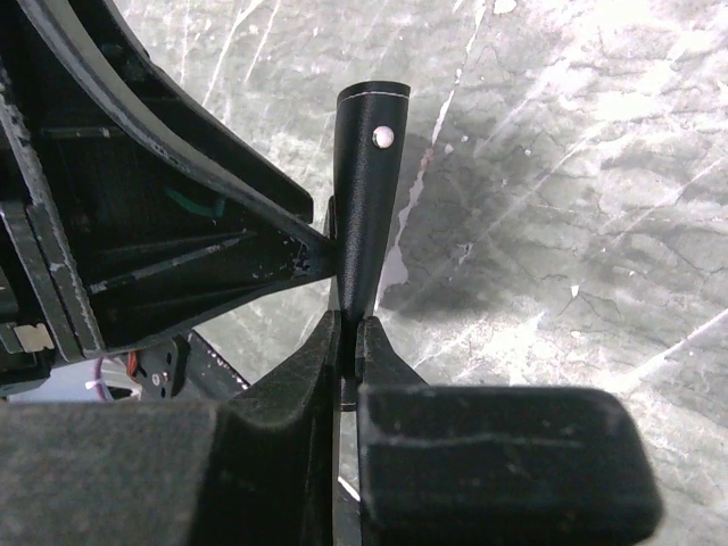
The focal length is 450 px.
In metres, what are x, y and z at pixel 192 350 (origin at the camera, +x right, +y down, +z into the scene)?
(-0.140, 0.063, 0.347)

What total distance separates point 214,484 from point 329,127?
0.230 metres

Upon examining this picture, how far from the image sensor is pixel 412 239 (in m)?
0.218

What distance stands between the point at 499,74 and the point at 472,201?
53 millimetres

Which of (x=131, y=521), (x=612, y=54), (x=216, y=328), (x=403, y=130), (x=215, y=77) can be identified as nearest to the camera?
(x=131, y=521)

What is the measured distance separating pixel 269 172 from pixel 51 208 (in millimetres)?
84

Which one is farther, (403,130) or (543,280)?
(543,280)

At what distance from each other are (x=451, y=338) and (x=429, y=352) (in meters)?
0.015

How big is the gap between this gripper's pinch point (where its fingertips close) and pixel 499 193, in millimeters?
85

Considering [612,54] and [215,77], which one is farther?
[215,77]

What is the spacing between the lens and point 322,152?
247 mm

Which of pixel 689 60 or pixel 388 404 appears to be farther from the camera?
pixel 689 60

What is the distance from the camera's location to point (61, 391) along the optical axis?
0.481m

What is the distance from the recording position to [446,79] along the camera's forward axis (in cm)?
19.8

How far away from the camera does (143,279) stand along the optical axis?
0.425 ft

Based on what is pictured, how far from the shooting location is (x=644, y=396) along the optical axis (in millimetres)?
165

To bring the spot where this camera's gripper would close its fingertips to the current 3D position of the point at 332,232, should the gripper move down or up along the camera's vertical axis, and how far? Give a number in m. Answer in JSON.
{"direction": "up", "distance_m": 0.030}

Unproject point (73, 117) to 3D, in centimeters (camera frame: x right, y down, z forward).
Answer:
(-6.8, -3.5, 10.1)

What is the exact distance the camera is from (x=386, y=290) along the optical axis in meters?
0.231

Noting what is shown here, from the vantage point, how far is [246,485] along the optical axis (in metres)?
0.039

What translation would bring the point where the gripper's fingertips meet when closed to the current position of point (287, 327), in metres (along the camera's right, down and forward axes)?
(-0.050, 0.019, 0.131)

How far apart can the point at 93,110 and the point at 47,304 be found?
0.161ft

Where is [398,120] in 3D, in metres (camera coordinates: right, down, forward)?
(0.008, -0.045, 0.135)

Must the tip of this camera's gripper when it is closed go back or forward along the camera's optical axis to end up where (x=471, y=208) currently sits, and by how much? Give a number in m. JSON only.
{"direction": "forward", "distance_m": 0.049}

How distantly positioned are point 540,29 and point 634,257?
9.5 cm

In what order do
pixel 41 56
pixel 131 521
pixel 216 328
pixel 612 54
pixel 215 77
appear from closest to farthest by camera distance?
pixel 131 521 → pixel 41 56 → pixel 612 54 → pixel 215 77 → pixel 216 328

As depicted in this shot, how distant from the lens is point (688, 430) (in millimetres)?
158
